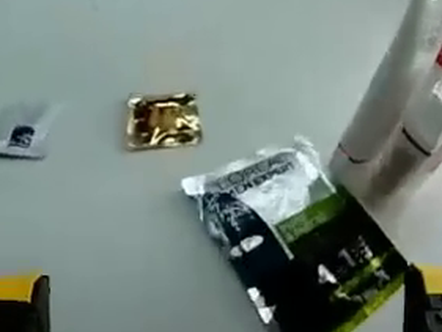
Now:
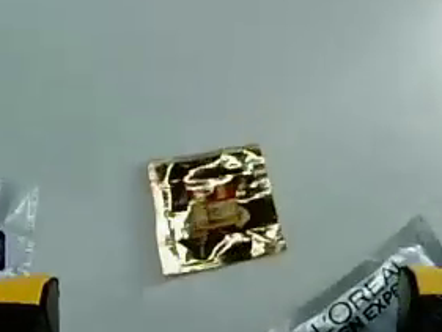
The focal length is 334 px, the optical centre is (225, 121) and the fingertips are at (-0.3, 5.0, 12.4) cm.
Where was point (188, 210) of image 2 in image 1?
[146, 118]
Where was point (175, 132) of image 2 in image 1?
[146, 85]
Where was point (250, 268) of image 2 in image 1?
[180, 148]
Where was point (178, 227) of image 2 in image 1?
[139, 126]
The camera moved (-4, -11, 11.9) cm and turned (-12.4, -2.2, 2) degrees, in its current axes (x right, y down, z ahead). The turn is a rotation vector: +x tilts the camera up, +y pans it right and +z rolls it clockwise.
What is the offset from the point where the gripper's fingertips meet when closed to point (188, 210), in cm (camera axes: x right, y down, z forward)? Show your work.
Match in image 1: (146, 118)
Lens distortion: small
Without the rotation = (146, 118) rotated by (12.4, 2.2, -2) degrees = (156, 47)
Disparity in y = 47 - 210 = -163 px
Pixels from centre = 47 - 121 = -74 px
Depth = (focal length * move down - pixels from centre * move ahead) / disparity = (334 * (-11) - (-74) * 11.9) / (-163) = (-3674 - (-880.6)) / (-163) = -2793.4 / (-163) = 17.1 cm
Right of the camera ~ -2.0 cm
Down from the camera ~ 4.7 cm
Offset = (right, down, depth) - fingertips = (-2.0, 4.7, 17.1) - (-0.3, 5.0, 12.4) = (-1.7, -0.3, 4.7) cm
Between the fingers? no
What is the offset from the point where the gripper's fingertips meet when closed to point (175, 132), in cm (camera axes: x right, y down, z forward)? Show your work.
Match in image 1: (146, 85)
Lens distortion: small
Without the rotation = (146, 85) rotated by (12.4, 2.2, -2) degrees = (154, 12)
Disparity in y = 12 - 132 = -120 px
Pixels from centre = 12 - 121 = -109 px
Depth = (focal length * move down - pixels from centre * move ahead) / disparity = (334 * (-11) - (-109) * 11.9) / (-120) = (-3674 - (-1297.1)) / (-120) = -2376.9 / (-120) = 19.8 cm
Right of the camera = (x - centre x) * depth / focal length = (175 - 225) * 19.8 / 334 = -3.0 cm
Down from the camera = (y - centre y) * depth / focal length = (132 - 121) * 19.8 / 334 = 0.7 cm
Offset = (right, down, depth) - fingertips = (-3.0, 0.7, 19.8) - (-0.3, 5.0, 12.4) = (-2.7, -4.3, 7.4) cm
Between the fingers? no
